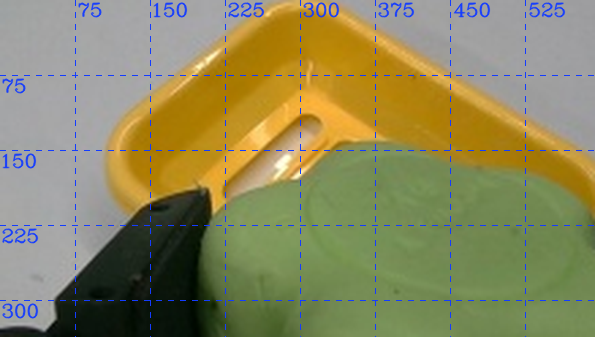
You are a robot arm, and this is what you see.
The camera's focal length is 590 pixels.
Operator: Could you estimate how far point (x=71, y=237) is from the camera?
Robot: Point (x=71, y=237) sits 199mm from the camera.
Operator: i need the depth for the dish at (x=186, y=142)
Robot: The camera sees the dish at (x=186, y=142) at a depth of 191mm.
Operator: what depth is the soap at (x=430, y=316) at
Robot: The photo places the soap at (x=430, y=316) at a depth of 63mm.
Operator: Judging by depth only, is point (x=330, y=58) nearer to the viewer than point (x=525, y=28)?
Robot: Yep.
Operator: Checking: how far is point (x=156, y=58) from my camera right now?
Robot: Point (x=156, y=58) sits 240mm from the camera.
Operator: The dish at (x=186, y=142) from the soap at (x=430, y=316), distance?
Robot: The distance from the dish at (x=186, y=142) to the soap at (x=430, y=316) is 139mm.
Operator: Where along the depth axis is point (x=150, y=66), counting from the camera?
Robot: The camera depth at point (x=150, y=66) is 238mm.
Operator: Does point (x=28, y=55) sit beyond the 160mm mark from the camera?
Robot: Yep.
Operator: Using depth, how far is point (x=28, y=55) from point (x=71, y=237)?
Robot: distance from point (x=28, y=55) to point (x=71, y=237) is roughly 88mm
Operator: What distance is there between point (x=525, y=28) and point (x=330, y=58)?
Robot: A string stretched from point (x=525, y=28) to point (x=330, y=58) would measure 88mm.
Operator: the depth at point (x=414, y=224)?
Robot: Measured from the camera, point (x=414, y=224) is 76mm away.
